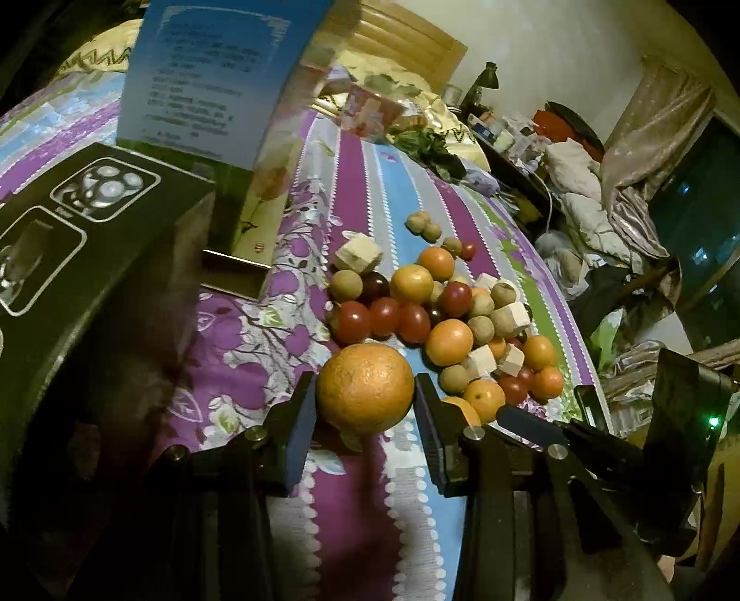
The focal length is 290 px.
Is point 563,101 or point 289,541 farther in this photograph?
point 563,101

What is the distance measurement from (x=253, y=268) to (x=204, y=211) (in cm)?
7.0

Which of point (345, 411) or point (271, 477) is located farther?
point (345, 411)

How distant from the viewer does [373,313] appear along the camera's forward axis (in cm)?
20.2

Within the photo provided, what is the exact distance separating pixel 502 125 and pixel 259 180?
153.1 cm

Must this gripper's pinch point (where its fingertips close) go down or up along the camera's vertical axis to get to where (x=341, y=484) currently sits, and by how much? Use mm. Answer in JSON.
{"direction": "down", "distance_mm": 59}

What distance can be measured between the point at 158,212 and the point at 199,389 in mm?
99

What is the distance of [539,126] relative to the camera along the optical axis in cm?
130.7

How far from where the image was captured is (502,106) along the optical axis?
1373 mm

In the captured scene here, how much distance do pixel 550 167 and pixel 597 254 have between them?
0.61 m

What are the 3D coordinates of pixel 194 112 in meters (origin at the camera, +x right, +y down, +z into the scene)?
(-0.073, -0.082, 0.081)

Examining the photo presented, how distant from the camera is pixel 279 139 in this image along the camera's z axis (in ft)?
0.44

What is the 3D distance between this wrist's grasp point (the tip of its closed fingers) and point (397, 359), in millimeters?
30

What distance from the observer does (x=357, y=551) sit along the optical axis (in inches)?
4.04

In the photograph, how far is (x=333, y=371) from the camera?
10.4 cm

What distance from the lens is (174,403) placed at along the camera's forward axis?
114 mm

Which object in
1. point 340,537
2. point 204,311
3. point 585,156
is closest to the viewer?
point 340,537

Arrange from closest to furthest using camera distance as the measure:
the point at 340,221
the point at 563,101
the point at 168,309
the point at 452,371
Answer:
1. the point at 168,309
2. the point at 452,371
3. the point at 340,221
4. the point at 563,101

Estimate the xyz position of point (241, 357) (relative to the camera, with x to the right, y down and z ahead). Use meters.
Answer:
(-0.070, 0.027, 0.144)

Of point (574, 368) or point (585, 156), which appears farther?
point (585, 156)

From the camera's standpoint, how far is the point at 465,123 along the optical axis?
3.818 feet

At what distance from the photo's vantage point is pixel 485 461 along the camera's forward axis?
6.2cm

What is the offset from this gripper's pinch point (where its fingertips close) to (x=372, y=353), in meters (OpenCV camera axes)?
(0.002, -0.018, -0.024)

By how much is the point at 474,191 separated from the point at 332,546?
0.77 m

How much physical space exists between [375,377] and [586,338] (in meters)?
1.40

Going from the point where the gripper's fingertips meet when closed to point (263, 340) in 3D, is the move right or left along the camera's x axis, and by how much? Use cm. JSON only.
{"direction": "left", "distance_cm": 6.0}

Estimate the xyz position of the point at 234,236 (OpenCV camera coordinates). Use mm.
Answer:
(-70, -37, 134)
